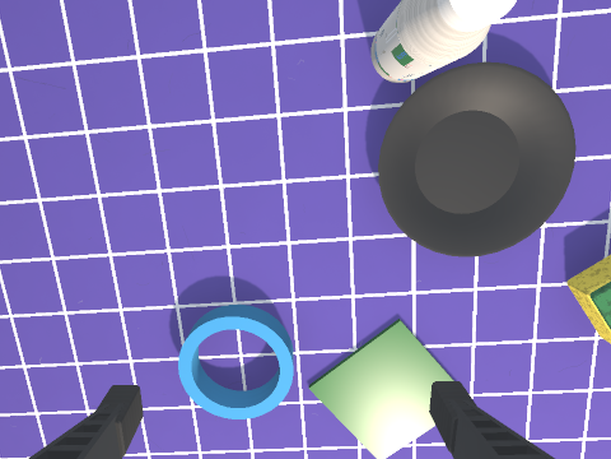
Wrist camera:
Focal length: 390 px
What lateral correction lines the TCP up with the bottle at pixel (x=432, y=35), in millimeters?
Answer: Right by 72 millimeters
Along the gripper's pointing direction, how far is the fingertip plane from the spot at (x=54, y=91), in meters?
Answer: 0.219 meters
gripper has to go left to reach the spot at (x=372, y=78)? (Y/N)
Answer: N
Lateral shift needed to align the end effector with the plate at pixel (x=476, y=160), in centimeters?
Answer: Right by 15.0 centimeters
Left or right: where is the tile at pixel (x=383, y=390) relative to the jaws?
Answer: Right
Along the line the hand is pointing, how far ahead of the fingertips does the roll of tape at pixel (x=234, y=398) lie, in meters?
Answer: 0.196 meters
